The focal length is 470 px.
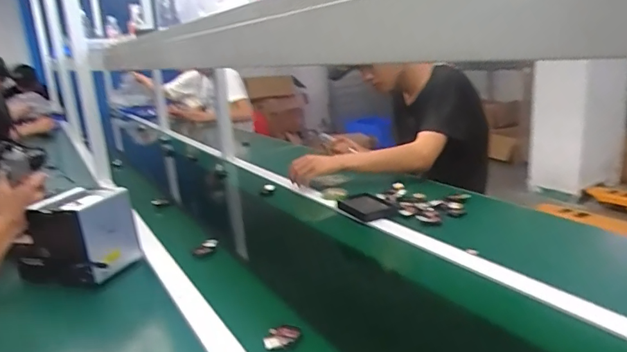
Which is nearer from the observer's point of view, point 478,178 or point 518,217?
point 518,217

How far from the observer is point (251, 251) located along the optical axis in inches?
63.55

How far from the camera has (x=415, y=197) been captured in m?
1.142

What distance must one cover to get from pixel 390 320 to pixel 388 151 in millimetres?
607

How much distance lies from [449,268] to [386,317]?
0.839m

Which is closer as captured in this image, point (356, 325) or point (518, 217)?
point (518, 217)

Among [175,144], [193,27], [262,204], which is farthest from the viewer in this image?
[175,144]

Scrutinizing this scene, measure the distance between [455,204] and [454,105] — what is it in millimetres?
379

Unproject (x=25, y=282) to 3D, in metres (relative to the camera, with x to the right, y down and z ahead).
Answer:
(-0.548, 0.202, 0.895)

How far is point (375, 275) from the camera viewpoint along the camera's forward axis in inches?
61.91

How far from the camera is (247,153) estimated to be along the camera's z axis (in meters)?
2.152

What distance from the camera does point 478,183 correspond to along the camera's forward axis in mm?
1458

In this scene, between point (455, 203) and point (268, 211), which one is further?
point (268, 211)

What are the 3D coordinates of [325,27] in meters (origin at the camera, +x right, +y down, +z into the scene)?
(0.008, -0.105, 0.335)

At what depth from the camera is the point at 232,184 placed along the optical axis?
1596 millimetres

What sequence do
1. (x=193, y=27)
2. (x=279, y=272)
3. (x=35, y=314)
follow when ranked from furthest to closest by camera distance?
(x=279, y=272) → (x=35, y=314) → (x=193, y=27)

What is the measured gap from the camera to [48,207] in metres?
0.858

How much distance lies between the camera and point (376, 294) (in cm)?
160.2

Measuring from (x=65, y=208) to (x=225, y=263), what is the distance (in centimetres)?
30.6

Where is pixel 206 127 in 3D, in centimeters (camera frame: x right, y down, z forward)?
(-66.0, -29.9, 290.6)

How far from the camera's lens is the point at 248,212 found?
4.889ft

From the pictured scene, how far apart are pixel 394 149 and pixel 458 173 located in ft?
0.840

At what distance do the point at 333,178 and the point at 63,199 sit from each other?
0.727 m
